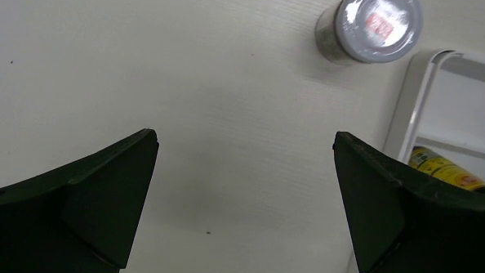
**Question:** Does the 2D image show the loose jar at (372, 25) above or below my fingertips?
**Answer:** Above.

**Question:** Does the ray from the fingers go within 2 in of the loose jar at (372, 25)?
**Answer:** Nope.

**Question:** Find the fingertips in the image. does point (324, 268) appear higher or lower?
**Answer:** Lower.

